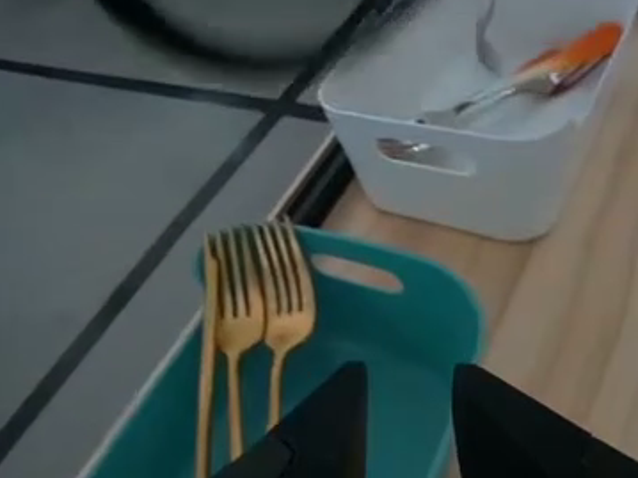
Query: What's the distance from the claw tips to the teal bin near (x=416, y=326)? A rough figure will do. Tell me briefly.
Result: Approximately 15 centimeters.
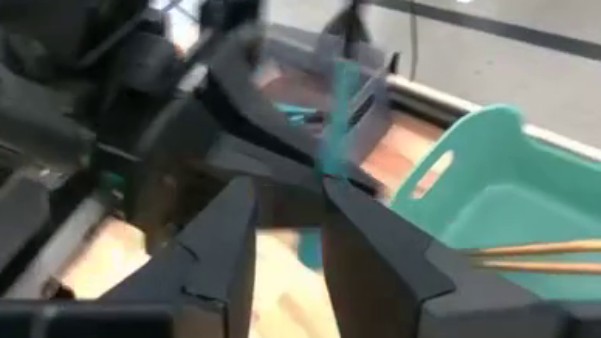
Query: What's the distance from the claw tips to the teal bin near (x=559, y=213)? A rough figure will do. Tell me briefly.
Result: Approximately 35 centimeters.
